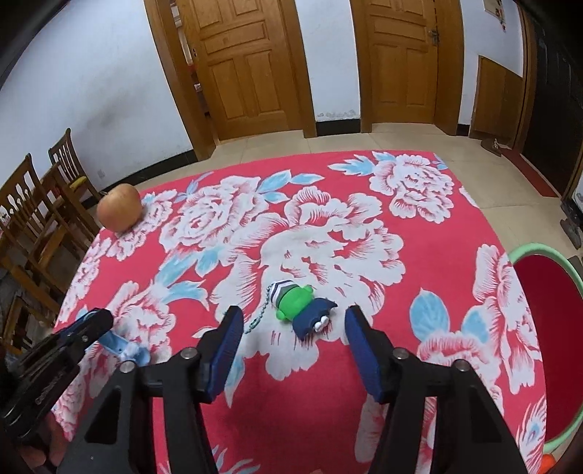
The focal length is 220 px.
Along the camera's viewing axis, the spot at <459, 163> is 46 inches out.
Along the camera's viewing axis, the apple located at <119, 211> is 9 inches out.
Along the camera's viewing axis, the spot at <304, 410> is 4 inches out.
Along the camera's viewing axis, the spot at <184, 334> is 6 inches out.
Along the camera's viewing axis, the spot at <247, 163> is 12 inches out.
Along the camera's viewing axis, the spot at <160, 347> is 6 inches out.
